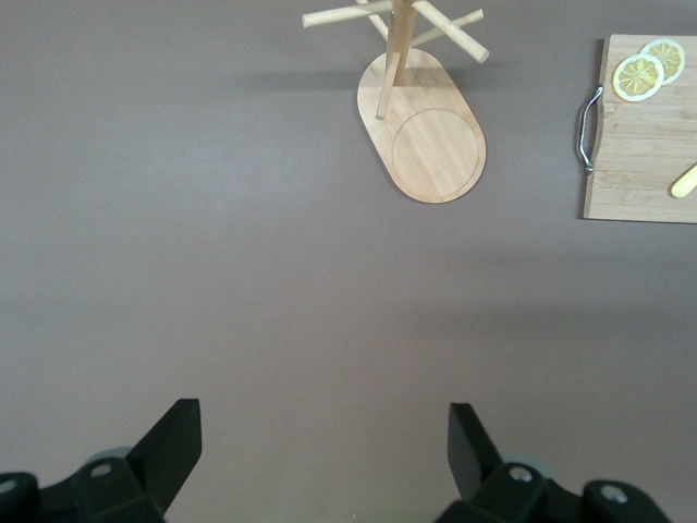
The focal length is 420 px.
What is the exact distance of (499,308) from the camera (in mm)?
617

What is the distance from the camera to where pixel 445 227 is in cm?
60.4

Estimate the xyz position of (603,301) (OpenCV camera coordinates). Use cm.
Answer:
(36.6, 5.1, 60.9)

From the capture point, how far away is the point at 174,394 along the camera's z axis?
0.659 meters

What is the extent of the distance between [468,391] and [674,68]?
1.692ft

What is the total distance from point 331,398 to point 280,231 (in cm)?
26.6

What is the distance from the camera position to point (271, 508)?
0.679 metres

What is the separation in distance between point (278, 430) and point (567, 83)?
2.157 ft

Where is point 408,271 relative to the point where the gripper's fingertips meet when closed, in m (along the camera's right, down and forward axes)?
(0.093, -0.054, 0.451)

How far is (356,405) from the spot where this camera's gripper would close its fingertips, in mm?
508

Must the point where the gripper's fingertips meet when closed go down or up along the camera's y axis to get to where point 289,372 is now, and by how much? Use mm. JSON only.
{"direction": "down", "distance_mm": 100}

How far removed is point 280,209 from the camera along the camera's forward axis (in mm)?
610

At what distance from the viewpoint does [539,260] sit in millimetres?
605

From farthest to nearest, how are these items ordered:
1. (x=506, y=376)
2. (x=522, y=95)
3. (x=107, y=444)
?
(x=107, y=444), (x=506, y=376), (x=522, y=95)

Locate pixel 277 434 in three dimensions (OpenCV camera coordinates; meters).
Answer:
(-0.117, 0.264, 0.661)

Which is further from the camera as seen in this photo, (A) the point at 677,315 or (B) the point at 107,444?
(B) the point at 107,444

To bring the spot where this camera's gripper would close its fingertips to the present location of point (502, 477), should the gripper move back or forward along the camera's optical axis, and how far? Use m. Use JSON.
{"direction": "back", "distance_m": 0.060}

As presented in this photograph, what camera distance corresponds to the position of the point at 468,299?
617 millimetres

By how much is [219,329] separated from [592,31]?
2.196ft

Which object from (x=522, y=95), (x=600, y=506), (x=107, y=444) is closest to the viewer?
(x=600, y=506)

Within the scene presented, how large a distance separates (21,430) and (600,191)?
95.6cm

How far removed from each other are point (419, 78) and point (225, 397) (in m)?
0.547

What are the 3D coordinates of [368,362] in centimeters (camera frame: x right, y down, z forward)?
(2.5, 14.5, 63.7)

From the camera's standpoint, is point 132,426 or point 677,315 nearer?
point 677,315

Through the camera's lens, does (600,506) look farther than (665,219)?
No

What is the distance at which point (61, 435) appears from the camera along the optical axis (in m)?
0.677

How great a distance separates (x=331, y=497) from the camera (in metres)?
0.672
